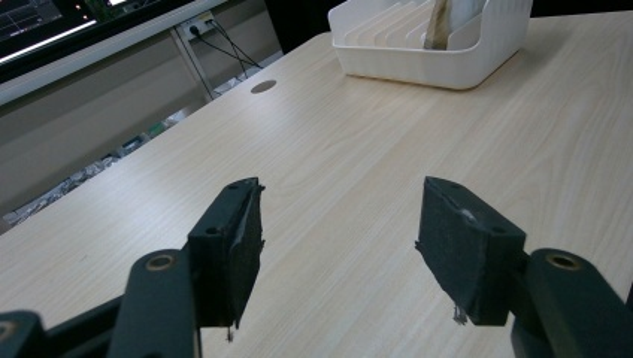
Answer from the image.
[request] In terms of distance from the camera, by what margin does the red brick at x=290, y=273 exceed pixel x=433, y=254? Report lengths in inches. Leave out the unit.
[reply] Red brick not found
[request] What's the straight distance from pixel x=444, y=78 over to pixel x=112, y=282? Report lengths in inches. Leave out the unit.
[reply] 15.8
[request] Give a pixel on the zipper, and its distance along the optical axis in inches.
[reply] Not found
[request] Is the distance from the camera to pixel x=230, y=208 greater than the distance to pixel x=97, y=166? (Y/N)
[reply] N
[request] Give the pixel coordinates of a rack.
[reply] x=418, y=52
